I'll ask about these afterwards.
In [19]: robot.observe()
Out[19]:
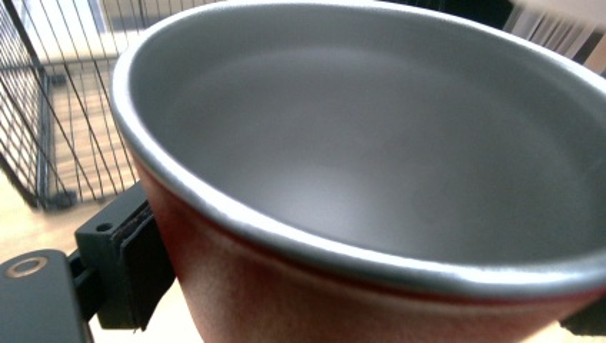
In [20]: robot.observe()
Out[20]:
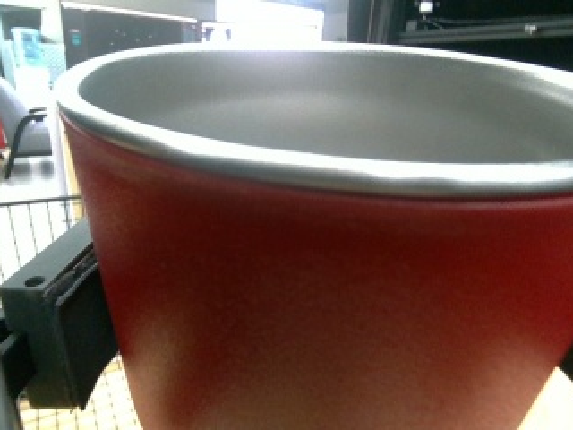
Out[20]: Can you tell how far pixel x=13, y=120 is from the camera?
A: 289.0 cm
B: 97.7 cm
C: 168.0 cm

A: 289.0 cm

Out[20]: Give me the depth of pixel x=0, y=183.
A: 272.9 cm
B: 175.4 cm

A: 272.9 cm

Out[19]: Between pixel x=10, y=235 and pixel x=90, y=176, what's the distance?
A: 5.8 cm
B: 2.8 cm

A: 5.8 cm

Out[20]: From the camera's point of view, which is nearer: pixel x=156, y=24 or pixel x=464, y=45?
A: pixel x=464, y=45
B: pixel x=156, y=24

A: pixel x=464, y=45

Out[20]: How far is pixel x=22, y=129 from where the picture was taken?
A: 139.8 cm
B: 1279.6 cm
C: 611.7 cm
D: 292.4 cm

D: 292.4 cm

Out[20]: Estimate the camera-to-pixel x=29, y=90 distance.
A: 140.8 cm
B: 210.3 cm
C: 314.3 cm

C: 314.3 cm

